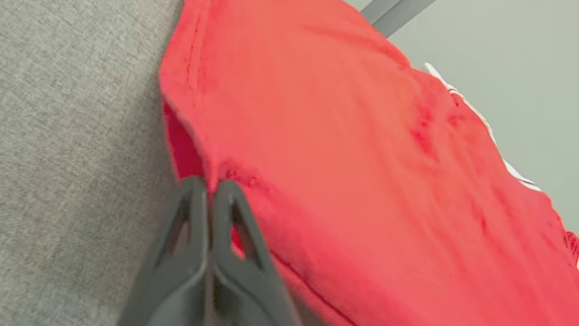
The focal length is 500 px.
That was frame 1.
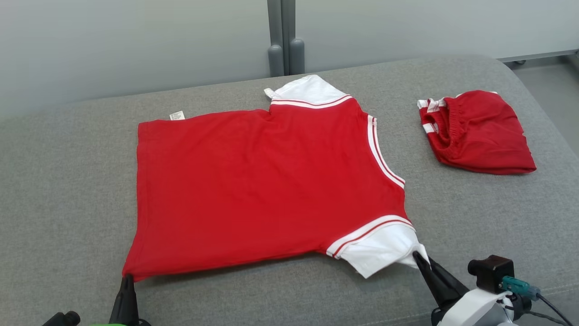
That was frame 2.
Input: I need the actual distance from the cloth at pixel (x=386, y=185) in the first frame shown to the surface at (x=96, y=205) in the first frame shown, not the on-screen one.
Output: 16.0 centimeters
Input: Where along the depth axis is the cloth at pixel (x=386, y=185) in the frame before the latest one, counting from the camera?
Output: 26.1 centimeters
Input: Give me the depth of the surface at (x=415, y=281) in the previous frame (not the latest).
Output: 23.1 centimeters
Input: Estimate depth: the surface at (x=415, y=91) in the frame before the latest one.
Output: 36.6 centimeters
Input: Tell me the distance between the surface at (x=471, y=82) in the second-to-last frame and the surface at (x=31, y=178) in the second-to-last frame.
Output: 80.6 centimeters
